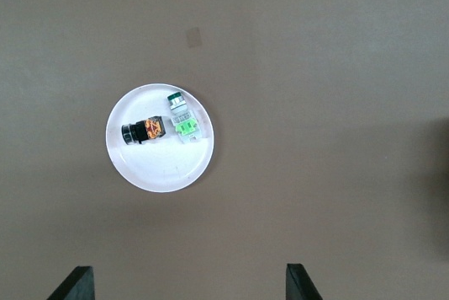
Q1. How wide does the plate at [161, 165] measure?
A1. ~18.5cm

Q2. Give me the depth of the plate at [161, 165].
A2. ~57.2cm

